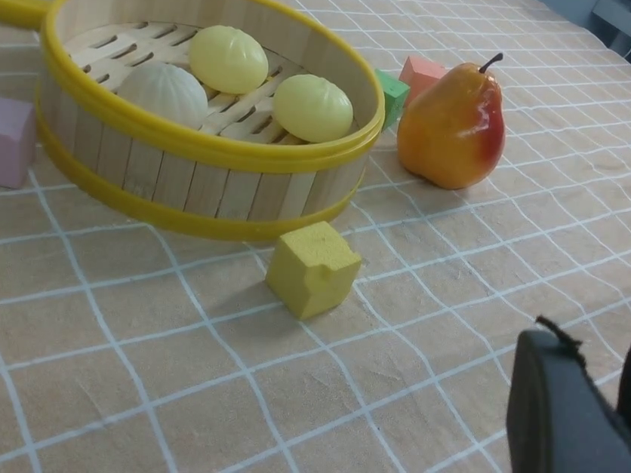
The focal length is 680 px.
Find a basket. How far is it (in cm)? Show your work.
Location: (230, 181)
Endpoints: (45, 63), (367, 155)
Span in pixels = sqrt((367 - 45)**2 + (155 - 63)**2) = 335 px
Physical span ~ 19.1 cm
Distance from the camera = focal length * physical span / span in pixels = 680 * 19.1 / 335 = 38.8 cm
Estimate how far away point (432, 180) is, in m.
0.523
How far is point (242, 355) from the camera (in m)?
0.335
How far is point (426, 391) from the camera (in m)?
0.359
